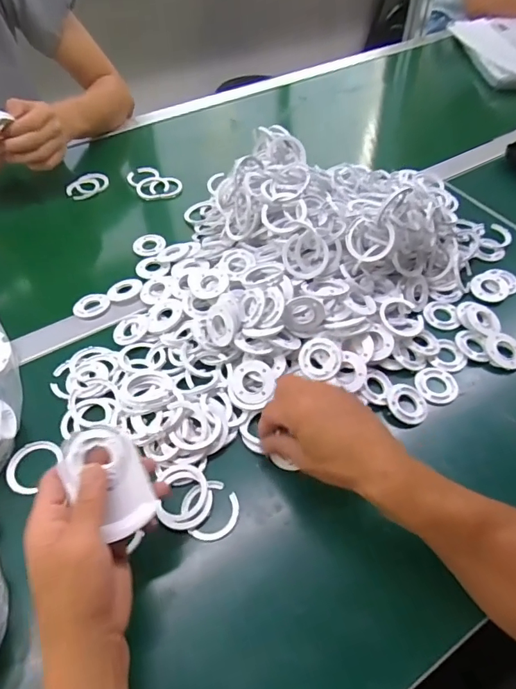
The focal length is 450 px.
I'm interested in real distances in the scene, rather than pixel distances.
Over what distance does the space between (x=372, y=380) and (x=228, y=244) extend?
24.7 centimetres

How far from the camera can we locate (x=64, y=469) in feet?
1.10

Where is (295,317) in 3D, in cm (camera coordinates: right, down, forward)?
(4.0, -2.9, 48.0)

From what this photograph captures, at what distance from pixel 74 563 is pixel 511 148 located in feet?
2.72

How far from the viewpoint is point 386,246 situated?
0.48 metres

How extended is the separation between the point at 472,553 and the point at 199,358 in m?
0.30

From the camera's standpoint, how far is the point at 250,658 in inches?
13.24

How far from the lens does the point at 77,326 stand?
545mm

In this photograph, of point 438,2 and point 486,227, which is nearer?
point 486,227

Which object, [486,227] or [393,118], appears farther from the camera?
[393,118]

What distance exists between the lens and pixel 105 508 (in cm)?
32.5

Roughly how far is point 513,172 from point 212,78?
2162 millimetres

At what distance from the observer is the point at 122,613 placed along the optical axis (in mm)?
317

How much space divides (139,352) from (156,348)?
2.0 centimetres

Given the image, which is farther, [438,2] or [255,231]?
[438,2]

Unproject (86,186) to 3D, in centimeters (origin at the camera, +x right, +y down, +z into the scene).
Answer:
(-27.7, -25.5, 72.0)

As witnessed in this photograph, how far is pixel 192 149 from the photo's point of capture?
1670 millimetres

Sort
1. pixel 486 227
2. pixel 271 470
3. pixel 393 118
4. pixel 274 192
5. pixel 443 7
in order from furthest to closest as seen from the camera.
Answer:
pixel 443 7 > pixel 393 118 > pixel 486 227 > pixel 274 192 > pixel 271 470

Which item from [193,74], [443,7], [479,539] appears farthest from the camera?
[193,74]

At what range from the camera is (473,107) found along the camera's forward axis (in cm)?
132.0

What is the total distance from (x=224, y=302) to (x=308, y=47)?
2209mm

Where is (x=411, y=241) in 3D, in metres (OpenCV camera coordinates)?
(0.170, -0.114, 0.495)

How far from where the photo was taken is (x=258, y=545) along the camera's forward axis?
384mm
